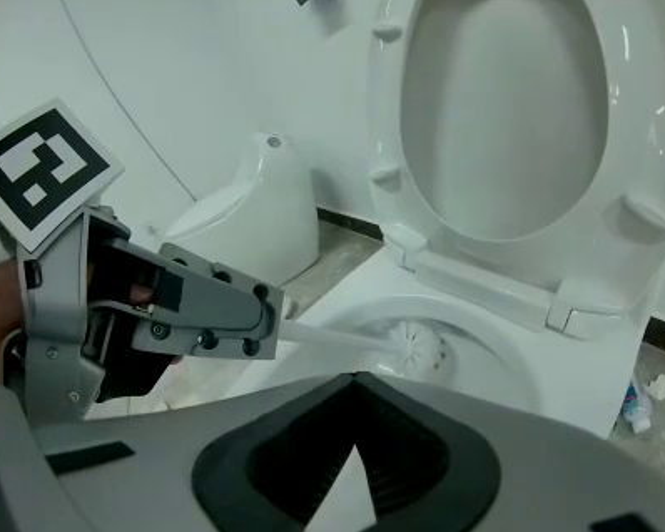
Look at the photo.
- the spot at (455,92) distance to camera: 24 centimetres.
- the spot at (575,248) z distance from camera: 17 centimetres.
- the spot at (356,293) depth value: 37 centimetres.
- distance from camera to the spot at (147,208): 141 centimetres.
- the spot at (226,102) z-depth: 139 centimetres.
- viewer distance to the spot at (249,106): 143 centimetres.
